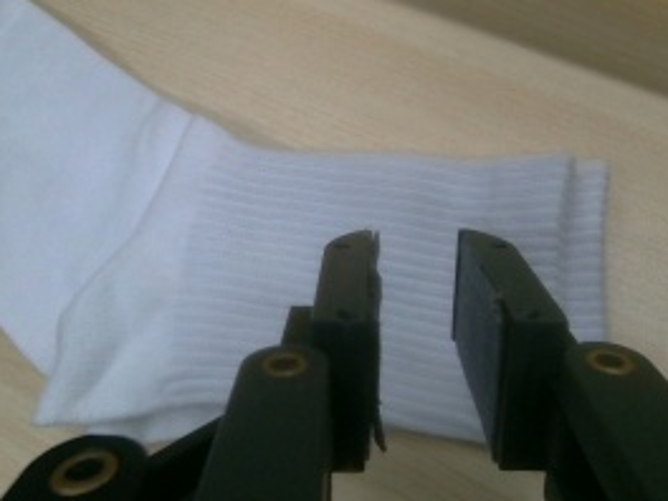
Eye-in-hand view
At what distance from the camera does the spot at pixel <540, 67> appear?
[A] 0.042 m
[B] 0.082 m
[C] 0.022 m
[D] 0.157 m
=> D
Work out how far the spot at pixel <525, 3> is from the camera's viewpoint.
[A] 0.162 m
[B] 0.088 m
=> A
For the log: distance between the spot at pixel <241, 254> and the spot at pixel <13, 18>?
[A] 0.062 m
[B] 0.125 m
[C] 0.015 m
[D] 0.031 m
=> B
